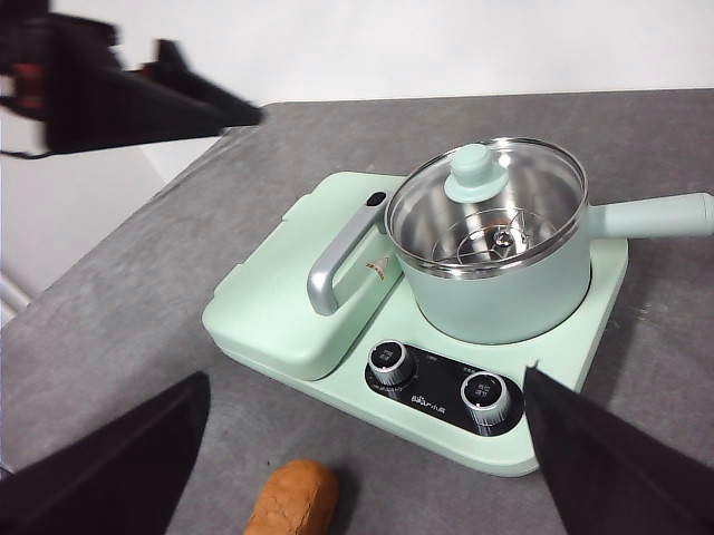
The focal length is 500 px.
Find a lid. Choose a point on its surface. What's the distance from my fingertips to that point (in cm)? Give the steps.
Where the fingertips would meet: at (369, 386), depth ≈ 12.3 cm
Lid: at (486, 208), depth ≈ 38.2 cm
Forward = object depth - fingertip depth = 38.2 - 12.3 = 25.9 cm
Right of the fingertips ≈ 9.1 cm
Down from the fingertips ≈ -7.3 cm
Total distance = √(forward² + right² + down²) = √(25.9² + 9.1² + (-7.3)²) = 28.4 cm
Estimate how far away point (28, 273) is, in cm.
141.7
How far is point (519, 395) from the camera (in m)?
0.368
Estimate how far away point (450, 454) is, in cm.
36.5
